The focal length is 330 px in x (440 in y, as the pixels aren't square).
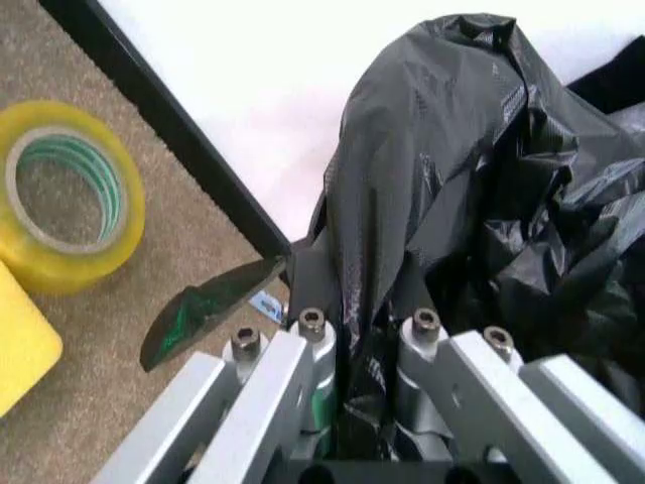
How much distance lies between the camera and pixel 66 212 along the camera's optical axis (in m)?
0.296

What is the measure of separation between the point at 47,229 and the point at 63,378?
98 mm

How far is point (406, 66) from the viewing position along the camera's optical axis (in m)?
0.127

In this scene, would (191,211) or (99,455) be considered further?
(191,211)

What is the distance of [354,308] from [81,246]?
0.895ft

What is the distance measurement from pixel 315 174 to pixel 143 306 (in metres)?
0.221

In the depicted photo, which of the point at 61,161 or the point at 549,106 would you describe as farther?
the point at 61,161

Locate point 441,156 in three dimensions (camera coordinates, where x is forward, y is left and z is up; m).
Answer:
(0.119, -0.044, 0.024)

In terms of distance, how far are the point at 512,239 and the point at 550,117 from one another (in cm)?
4.3

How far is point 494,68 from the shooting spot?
13.9 cm

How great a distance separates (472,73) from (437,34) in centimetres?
2.3

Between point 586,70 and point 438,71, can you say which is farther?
point 586,70

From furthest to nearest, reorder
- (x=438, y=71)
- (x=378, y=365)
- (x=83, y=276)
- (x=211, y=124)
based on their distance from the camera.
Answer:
1. (x=211, y=124)
2. (x=83, y=276)
3. (x=438, y=71)
4. (x=378, y=365)

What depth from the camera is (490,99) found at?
134 mm

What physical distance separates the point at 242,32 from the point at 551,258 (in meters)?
0.288

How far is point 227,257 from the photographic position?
44.7 cm

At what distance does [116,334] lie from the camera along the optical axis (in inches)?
12.33

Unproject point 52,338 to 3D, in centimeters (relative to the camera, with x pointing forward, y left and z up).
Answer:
(24.7, 20.5, -5.4)

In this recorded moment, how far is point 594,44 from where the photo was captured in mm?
279

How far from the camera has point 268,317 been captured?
19.17 inches

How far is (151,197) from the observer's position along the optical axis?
1.231 ft

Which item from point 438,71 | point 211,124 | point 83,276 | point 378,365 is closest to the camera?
point 378,365

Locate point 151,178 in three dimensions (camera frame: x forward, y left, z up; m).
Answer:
(0.379, 0.198, 0.056)
